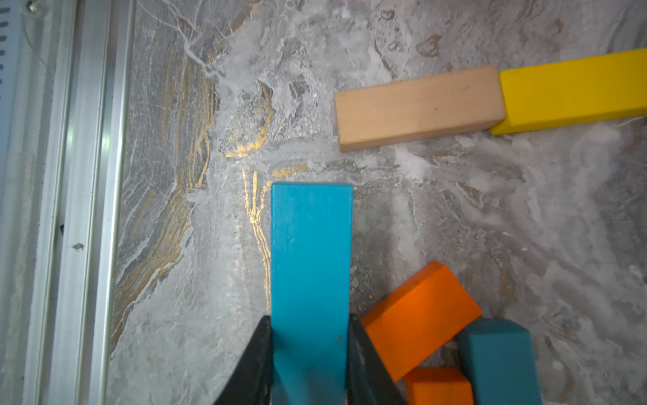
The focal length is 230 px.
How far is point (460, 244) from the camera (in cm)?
13.1
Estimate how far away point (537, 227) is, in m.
0.129
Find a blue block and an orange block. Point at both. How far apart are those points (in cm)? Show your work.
Blue block: pixel (311, 208), depth ≈ 8.3 cm
Orange block: pixel (430, 308), depth ≈ 11.3 cm
Gap in the image plane ≈ 7.7 cm
Depth gap = 11.3 - 8.3 = 3.0 cm
Distance = sqrt(gap in the image plane^2 + depth gap^2) = sqrt(7.7^2 + 3.0^2) = 8.3 cm
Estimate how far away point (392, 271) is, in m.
0.133
